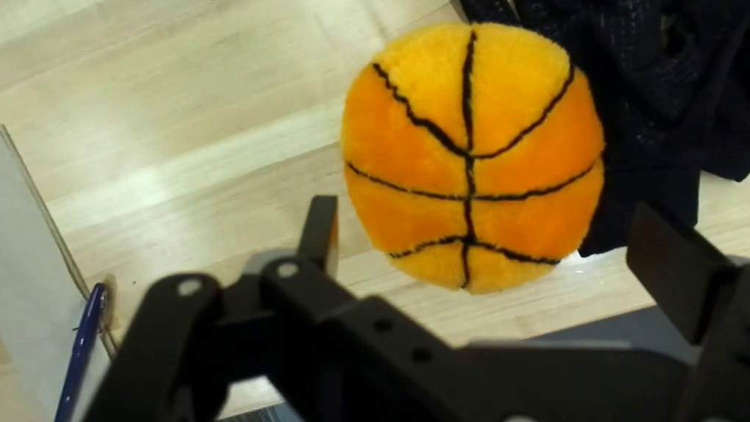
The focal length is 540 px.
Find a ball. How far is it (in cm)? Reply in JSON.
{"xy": [473, 139], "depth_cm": 22.3}
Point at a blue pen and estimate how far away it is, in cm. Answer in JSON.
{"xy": [90, 324], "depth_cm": 37.4}
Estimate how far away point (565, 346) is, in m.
0.10
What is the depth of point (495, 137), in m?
0.22
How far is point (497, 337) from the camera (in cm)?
37.5
